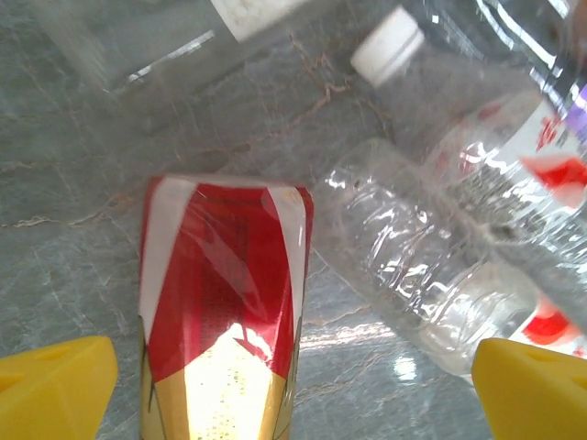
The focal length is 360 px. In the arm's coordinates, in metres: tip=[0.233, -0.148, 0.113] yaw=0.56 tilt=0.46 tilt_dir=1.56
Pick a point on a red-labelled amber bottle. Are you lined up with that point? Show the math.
Red-labelled amber bottle: pixel (225, 302)
Going straight down, the gripper lands at: (267, 310)
Offset right in the picture ≈ -0.015 m
Offset up in the picture ≈ 0.004 m
Picture right, in the arm's axes = (cos(yaw), sin(yaw)) = (cos(0.56), sin(0.56)) = (0.847, 0.531)
Picture up, in the arm's axes = (-sin(yaw), cos(yaw)) = (-0.531, 0.847)
Move = offset right × picture right + offset up × picture up = -0.015 × (0.847, 0.531) + 0.004 × (-0.531, 0.847) = (-0.015, -0.005) m
Target = tip + move = (0.233, -0.148) + (-0.015, -0.005) = (0.218, -0.153) m
Length of the move = √((-0.015)² + (-0.005)²) = 0.016 m
Lined up (within 0.02 m)? 0.016 < 0.02, so yes
